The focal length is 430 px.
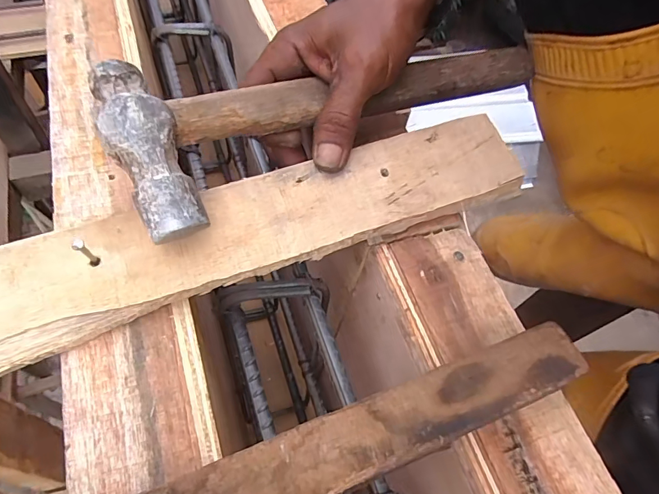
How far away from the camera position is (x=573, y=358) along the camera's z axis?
0.216 m

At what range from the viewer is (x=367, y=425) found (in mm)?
189

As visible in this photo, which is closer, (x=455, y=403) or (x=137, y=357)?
(x=455, y=403)

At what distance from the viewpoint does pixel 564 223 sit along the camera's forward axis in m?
0.502

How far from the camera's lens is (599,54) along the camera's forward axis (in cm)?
29.0

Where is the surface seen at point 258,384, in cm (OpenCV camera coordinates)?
(-4.6, 8.8, 27.5)

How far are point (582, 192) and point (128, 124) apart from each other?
372 millimetres

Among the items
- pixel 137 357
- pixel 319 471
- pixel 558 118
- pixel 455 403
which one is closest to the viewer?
pixel 319 471

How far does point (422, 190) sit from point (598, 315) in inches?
15.90

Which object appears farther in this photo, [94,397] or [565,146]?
[565,146]

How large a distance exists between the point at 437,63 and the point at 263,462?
277mm

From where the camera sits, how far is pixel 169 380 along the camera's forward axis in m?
0.220

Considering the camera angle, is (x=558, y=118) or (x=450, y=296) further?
(x=558, y=118)

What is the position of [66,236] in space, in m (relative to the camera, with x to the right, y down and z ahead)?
(-0.138, -0.005, 0.221)

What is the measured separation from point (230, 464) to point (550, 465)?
0.158 m

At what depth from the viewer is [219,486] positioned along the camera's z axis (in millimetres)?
169

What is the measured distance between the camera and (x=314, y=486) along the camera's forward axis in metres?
0.173

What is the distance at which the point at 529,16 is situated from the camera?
1.050ft

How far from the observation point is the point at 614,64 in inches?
11.37

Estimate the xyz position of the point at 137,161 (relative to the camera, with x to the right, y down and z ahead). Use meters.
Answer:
(-0.094, -0.042, 0.208)

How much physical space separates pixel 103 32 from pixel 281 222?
255 millimetres

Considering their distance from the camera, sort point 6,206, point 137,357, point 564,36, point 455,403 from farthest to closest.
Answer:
1. point 6,206
2. point 564,36
3. point 137,357
4. point 455,403

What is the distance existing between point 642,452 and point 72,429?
0.288m
